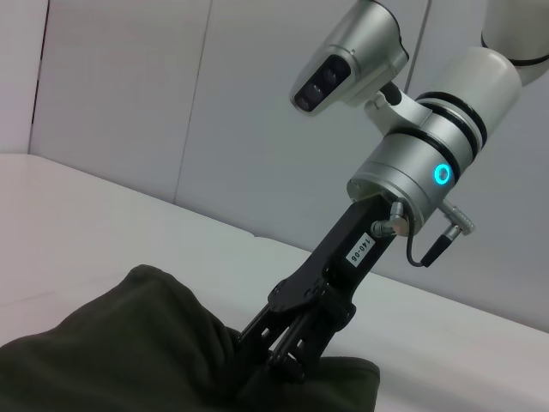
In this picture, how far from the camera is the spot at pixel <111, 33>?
It's roughly 39.5 in from the lens.
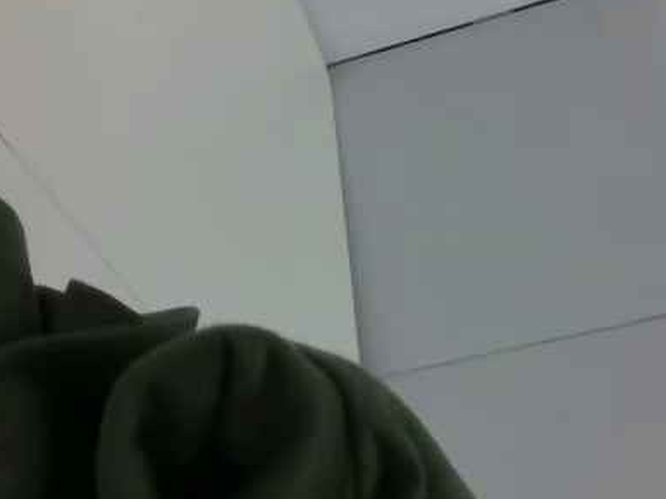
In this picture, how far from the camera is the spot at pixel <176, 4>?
It's roughly 24.8 in from the lens.
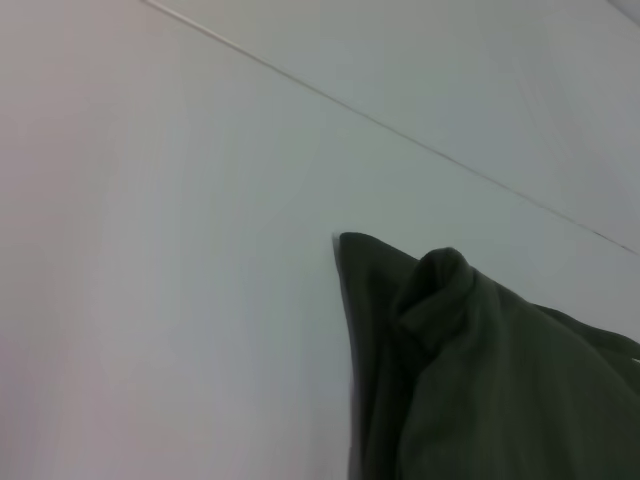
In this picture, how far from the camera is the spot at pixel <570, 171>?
It's roughly 18.4 in from the lens.
